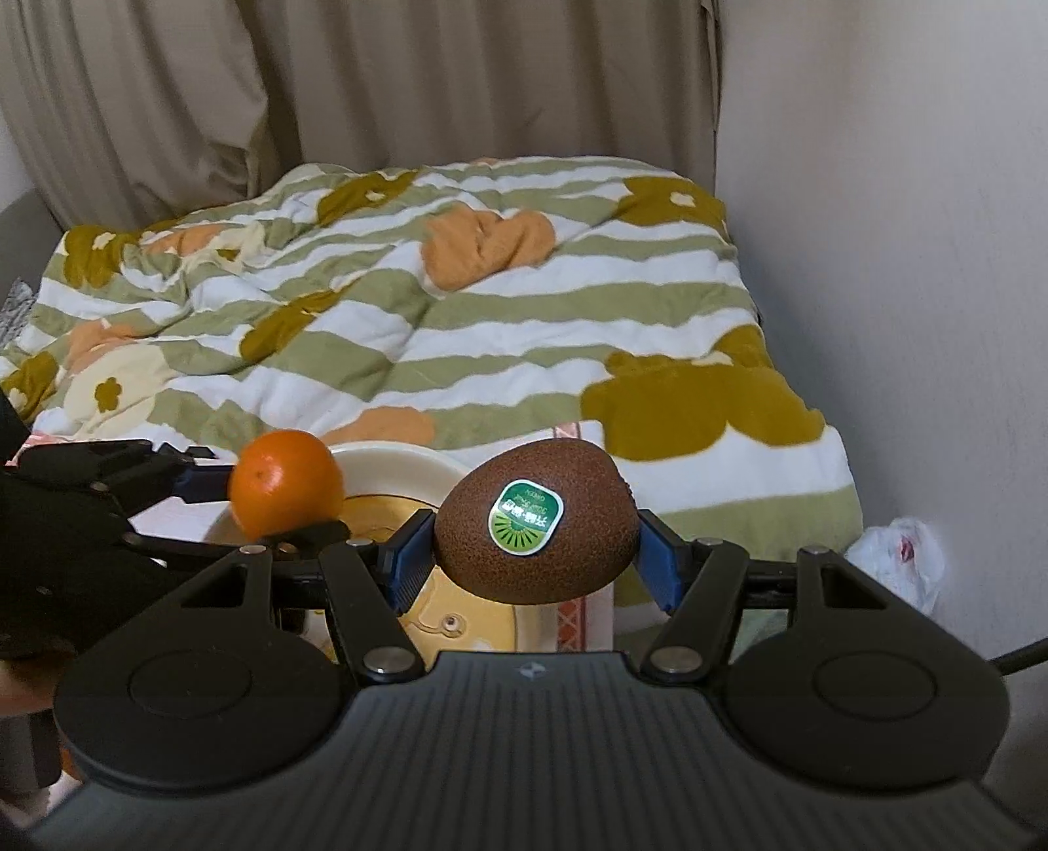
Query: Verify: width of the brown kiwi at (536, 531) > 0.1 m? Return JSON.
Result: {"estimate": false}
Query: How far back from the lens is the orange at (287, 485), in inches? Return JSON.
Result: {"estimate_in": 7.7}
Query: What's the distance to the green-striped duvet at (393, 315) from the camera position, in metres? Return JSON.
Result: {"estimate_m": 0.664}
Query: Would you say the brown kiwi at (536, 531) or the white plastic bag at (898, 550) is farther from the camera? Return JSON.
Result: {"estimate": "white plastic bag"}
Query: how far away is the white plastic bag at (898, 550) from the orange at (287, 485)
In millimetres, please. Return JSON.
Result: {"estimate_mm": 628}
